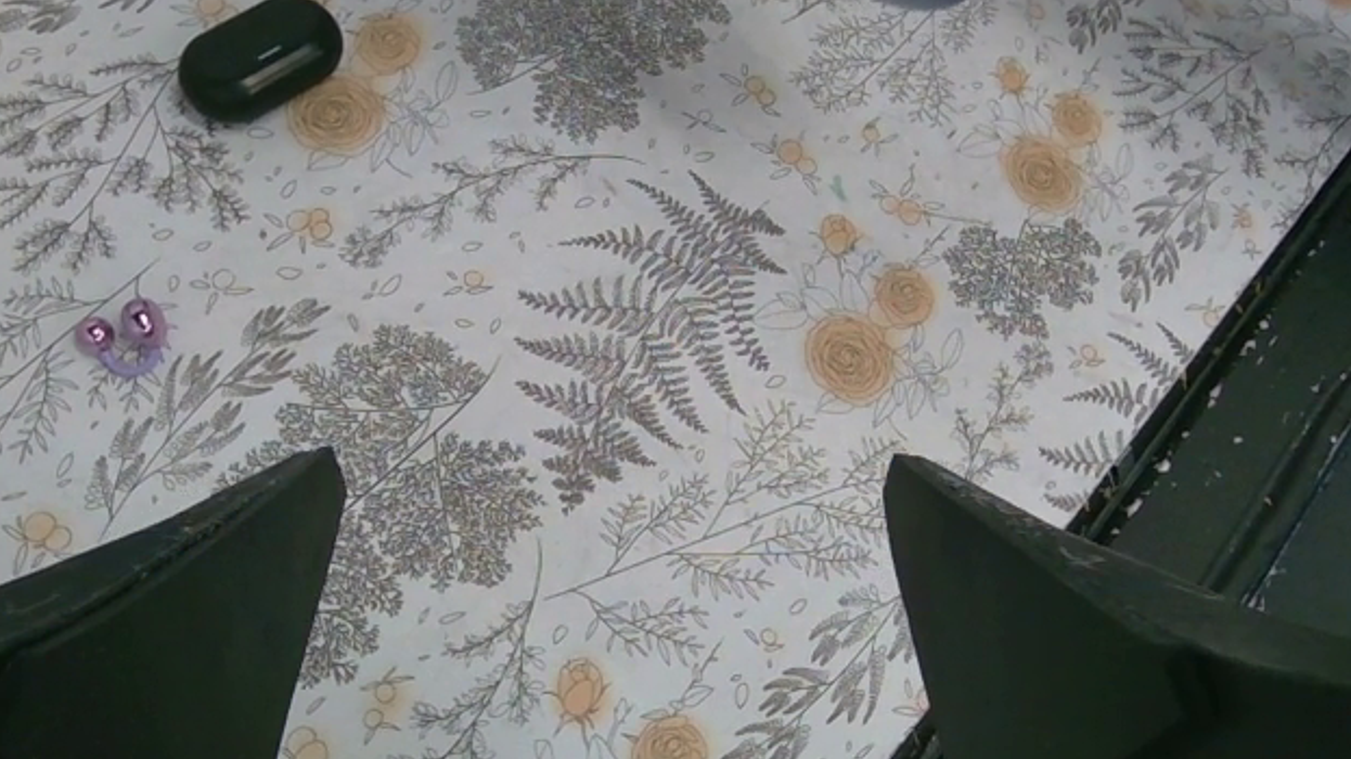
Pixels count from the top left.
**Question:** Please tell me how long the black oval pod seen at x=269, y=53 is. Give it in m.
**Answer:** 0.065

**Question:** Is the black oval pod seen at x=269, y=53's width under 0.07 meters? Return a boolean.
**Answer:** true

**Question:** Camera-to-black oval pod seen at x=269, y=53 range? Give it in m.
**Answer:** 0.363

